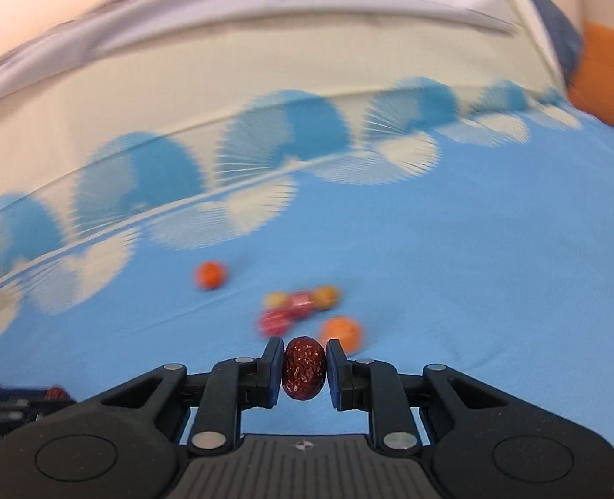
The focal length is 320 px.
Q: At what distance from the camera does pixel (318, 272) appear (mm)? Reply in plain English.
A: In this image, the depth of pixel (318, 272) is roughly 380 mm.
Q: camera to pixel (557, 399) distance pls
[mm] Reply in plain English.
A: The depth of pixel (557, 399) is 195 mm.
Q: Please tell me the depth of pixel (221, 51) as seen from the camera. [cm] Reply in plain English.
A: From the lens, pixel (221, 51) is about 49.5 cm away.
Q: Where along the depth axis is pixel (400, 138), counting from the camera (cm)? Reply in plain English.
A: The camera sees pixel (400, 138) at a depth of 63.9 cm.
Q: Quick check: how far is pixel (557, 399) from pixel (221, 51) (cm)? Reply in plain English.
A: The direct distance between pixel (557, 399) and pixel (221, 51) works out to 67.9 cm.
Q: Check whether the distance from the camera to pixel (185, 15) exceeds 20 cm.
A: Yes
